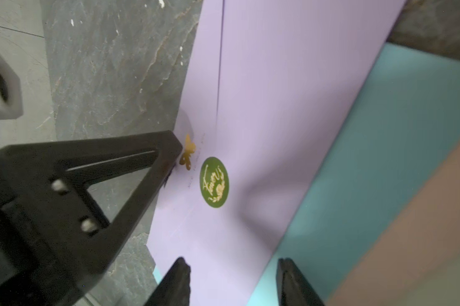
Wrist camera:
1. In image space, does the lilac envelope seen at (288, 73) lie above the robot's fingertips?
yes
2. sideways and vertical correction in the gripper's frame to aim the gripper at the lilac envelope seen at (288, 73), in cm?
2.4 right; 7.2 up
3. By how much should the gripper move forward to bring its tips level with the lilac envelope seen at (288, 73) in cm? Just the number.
4.5
